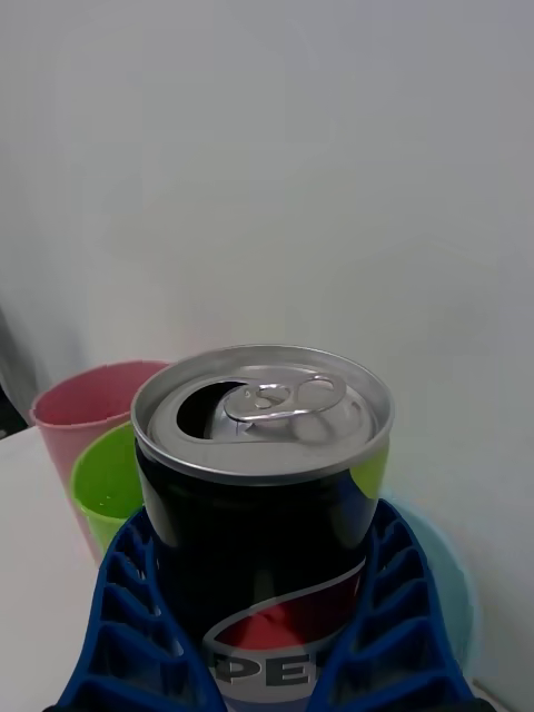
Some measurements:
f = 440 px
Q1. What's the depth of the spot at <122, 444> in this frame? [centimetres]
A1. 42 cm

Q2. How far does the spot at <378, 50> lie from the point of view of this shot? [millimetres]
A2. 260 mm

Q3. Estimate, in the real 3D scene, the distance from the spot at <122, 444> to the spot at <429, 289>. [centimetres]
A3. 31 cm

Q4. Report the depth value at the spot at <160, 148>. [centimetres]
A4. 46 cm

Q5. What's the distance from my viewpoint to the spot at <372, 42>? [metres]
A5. 0.26 m

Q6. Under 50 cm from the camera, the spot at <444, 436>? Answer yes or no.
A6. yes

